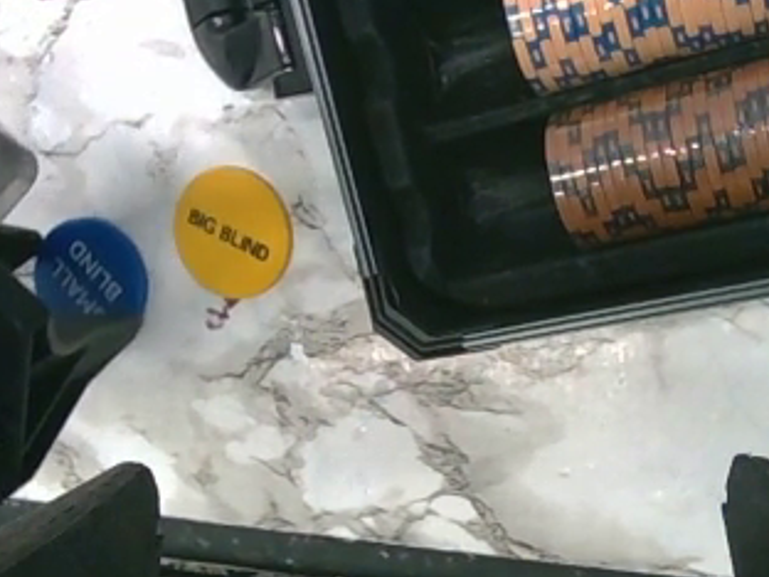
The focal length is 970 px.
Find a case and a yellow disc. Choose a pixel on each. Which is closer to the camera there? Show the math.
Case: pixel (398, 38), depth ≈ 28.4 cm
Yellow disc: pixel (232, 218), depth ≈ 34.8 cm
Comparison: 28.4 < 34.8
Closer: case
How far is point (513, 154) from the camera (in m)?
0.29
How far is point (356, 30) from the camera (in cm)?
27.6
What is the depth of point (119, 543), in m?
0.13
